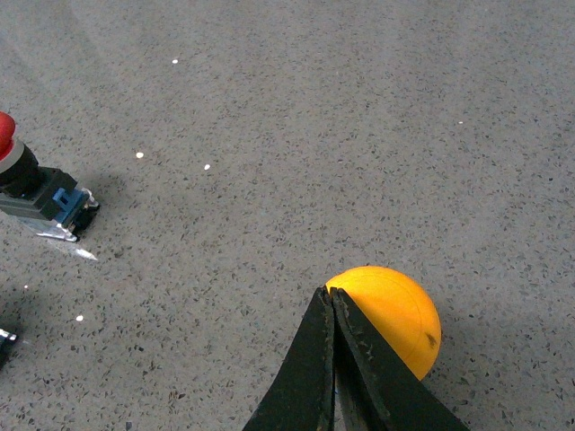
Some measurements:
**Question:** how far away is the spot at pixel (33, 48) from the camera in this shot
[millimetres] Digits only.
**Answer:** 317

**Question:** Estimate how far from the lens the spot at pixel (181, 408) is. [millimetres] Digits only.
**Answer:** 155

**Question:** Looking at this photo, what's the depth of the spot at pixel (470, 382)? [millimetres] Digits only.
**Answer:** 150

